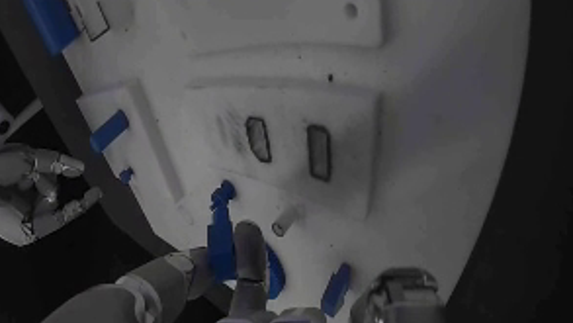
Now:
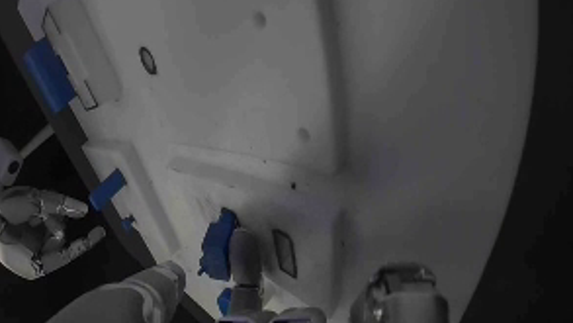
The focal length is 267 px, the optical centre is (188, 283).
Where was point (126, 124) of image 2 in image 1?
[133, 57]
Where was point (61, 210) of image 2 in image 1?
[56, 168]
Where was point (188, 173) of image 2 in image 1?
[210, 87]
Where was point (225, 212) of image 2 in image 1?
[252, 123]
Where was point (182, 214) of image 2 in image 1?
[193, 151]
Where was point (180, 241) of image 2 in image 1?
[186, 188]
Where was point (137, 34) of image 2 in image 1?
out of view
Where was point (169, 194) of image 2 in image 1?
[177, 130]
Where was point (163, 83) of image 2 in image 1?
out of view
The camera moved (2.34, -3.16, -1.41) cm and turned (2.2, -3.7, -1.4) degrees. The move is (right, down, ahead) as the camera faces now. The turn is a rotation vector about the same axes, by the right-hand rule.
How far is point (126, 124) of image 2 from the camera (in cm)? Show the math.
Match in image 1: (133, 57)
Lens distortion: too large to triangulate
Depth by eye ~ 20.0 cm
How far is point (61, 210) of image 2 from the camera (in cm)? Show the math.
Match in image 1: (56, 168)
Lens distortion: too large to triangulate
Depth by eye ~ 32.2 cm
